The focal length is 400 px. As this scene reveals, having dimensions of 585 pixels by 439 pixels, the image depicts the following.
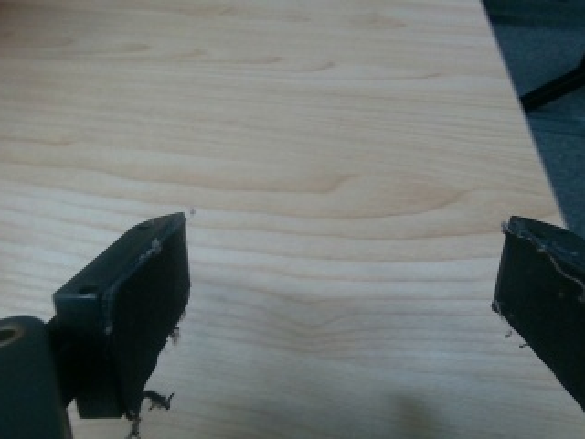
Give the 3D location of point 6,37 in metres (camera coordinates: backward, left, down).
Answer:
(-0.254, 0.181, -0.115)

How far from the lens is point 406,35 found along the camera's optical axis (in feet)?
0.885

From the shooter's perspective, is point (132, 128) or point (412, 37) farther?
point (412, 37)

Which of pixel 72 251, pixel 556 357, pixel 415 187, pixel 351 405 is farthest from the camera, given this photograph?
pixel 415 187

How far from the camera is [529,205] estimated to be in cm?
17.1

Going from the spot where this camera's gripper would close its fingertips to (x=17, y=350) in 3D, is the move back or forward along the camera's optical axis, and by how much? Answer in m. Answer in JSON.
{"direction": "back", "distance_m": 0.055}

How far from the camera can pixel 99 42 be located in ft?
0.829

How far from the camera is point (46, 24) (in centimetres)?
26.6

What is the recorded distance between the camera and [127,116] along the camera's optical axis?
0.206 meters

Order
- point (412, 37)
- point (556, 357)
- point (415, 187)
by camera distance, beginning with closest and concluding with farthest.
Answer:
point (556, 357) → point (415, 187) → point (412, 37)

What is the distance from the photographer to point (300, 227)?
0.161 meters

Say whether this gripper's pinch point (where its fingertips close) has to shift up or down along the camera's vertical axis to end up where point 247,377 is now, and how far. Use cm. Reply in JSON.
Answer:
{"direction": "down", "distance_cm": 4.2}

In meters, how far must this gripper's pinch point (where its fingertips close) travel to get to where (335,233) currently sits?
0.048

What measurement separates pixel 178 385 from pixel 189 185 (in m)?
0.085

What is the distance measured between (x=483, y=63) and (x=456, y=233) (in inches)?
5.81

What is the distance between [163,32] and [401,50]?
0.157 meters

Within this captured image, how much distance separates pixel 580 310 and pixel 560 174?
3.882ft

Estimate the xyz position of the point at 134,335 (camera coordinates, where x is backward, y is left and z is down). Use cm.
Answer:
(-7.1, 2.8, 2.1)

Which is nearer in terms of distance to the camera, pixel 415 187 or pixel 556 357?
pixel 556 357

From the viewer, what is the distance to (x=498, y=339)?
132 millimetres

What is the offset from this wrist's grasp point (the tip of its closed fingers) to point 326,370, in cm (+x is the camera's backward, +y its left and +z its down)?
(-1.3, 0.1, 4.1)

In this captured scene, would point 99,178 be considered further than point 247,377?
Yes

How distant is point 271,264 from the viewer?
150 mm

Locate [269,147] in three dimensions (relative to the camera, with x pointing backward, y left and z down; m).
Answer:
(-0.192, 0.011, -0.035)

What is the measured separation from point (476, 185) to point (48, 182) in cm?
19.0

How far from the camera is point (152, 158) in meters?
0.185

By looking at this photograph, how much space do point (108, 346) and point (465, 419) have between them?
103 mm
